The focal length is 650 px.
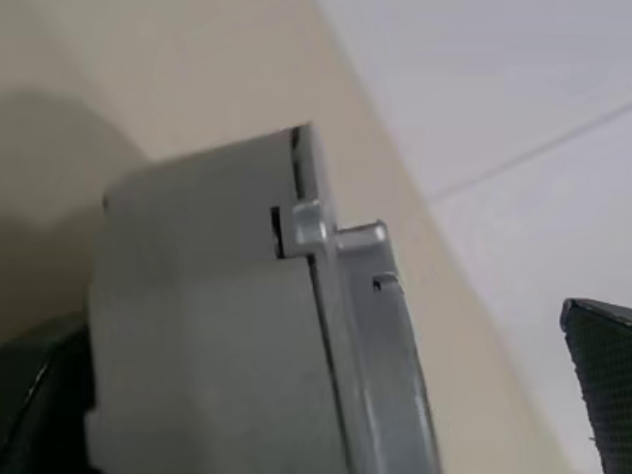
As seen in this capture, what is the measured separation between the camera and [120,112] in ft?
0.424

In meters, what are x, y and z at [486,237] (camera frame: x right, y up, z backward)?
(0.146, -0.001, -0.564)

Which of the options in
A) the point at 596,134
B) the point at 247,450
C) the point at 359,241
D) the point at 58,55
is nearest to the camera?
the point at 247,450

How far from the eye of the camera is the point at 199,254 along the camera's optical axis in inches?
2.89

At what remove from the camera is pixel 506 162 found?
534mm

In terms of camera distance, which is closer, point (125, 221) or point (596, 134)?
point (125, 221)

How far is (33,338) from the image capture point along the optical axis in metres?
0.080

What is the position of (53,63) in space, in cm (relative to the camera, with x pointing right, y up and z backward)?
(-4.7, 3.1, -11.5)

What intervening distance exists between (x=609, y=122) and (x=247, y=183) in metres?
0.499

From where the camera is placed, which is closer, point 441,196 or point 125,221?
point 125,221

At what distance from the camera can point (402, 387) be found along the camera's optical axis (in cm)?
7.3

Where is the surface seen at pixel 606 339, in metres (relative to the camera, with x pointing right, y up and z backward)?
(0.041, -0.015, -0.093)

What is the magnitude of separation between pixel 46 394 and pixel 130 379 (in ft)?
0.039

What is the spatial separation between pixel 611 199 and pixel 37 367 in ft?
1.793

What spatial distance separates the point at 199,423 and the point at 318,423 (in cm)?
1.2

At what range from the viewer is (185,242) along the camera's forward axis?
0.075 m

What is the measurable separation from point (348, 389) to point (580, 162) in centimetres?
51.4

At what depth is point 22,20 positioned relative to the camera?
0.112 meters

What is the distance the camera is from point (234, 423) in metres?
0.064

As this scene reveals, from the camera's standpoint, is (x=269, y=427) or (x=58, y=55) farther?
(x=58, y=55)

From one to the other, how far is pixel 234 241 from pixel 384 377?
0.075 feet

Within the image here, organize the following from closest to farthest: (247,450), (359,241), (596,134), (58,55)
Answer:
(247,450)
(359,241)
(58,55)
(596,134)

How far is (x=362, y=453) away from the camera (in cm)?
6.4
